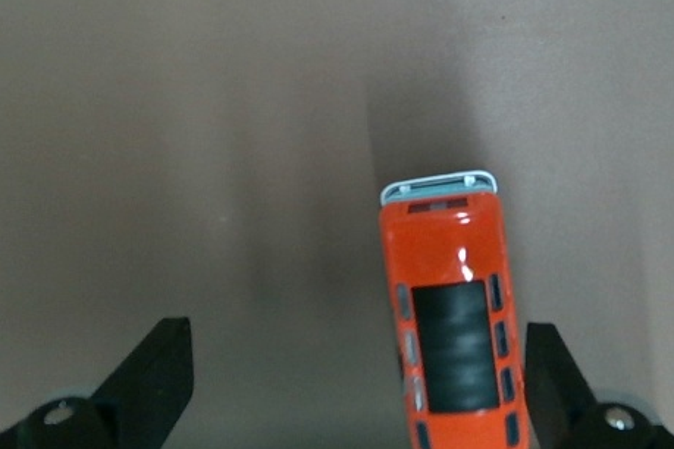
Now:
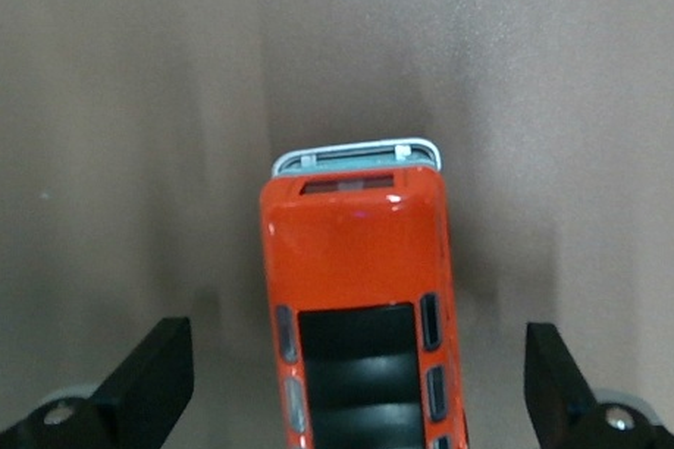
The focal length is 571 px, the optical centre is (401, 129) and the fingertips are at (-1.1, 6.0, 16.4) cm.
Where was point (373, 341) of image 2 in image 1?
[459, 305]
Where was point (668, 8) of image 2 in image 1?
[657, 68]
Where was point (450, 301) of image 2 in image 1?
[507, 279]
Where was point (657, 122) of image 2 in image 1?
[653, 151]
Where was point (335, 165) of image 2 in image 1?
[425, 191]
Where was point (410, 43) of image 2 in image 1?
[470, 103]
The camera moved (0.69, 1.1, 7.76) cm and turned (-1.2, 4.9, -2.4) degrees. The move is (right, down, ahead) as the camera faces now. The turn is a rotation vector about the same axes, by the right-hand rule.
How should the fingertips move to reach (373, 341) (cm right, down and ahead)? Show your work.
Match in image 1: (459, 305)
Lens distortion: small
Without the rotation = (459, 305) rotated by (1.2, -4.9, 2.4) degrees = (403, 292)
Disparity in y = 292 - 341 = -49 px
Pixels from centre = 292 - 129 = 163 px
Depth = (focal length * move down - pixels from centre * move ahead) / disparity = (571 * 1.1 - 163 * 7.76) / (-49) = (628.1 - 1264.88) / (-49) = -636.78 / (-49) = 13.0 cm
Right of the camera = (x - centre x) * depth / focal length = (373 - 401) * 13.0 / 571 = -0.6 cm
Down from the camera = (y - centre y) * depth / focal length = (341 - 129) * 13.0 / 571 = 4.8 cm
From the fingertips = (right, down, depth) - fingertips = (-0.6, 4.8, 13.0) - (-1.1, 6.0, 16.4) = (0.5, -1.2, -3.4) cm
Would closing now pinch that exact spot? maybe
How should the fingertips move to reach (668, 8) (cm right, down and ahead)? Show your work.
Match in image 1: (657, 68)
Lens distortion: small
Without the rotation = (657, 68) rotated by (1.2, -4.9, 2.4) degrees = (603, 68)
Disparity in x = 603 - 668 = -65 px
Pixels from centre = 603 - 401 = 202 px
Depth = (focal length * move right - pixels from centre * move ahead) / disparity = (571 * 0.69 - 202 * 7.76) / (-65) = (393.99 - 1567.52) / (-65) = -1173.53 / (-65) = 18.1 cm
Right of the camera = (x - centre x) * depth / focal length = (668 - 401) * 18.1 / 571 = 8.5 cm
Down from the camera = (y - centre y) * depth / focal length = (8 - 129) * 18.1 / 571 = -3.8 cm
From the fingertips = (right, down, depth) - fingertips = (8.5, -3.8, 18.1) - (-1.1, 6.0, 16.4) = (9.6, -9.8, 1.7) cm
Would closing now pinch that exact spot? no
